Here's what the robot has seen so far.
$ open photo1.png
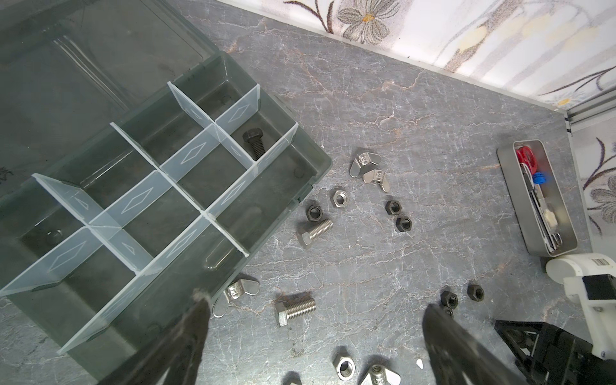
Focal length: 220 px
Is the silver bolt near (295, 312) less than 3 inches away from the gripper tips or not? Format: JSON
{"result": false}
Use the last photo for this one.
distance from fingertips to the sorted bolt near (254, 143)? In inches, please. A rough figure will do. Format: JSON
{"result_in": 9}
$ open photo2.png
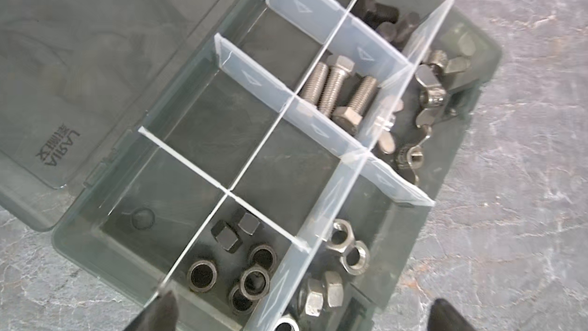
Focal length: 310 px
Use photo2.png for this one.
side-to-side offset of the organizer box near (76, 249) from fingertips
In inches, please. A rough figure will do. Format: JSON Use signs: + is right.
{"right_in": -5}
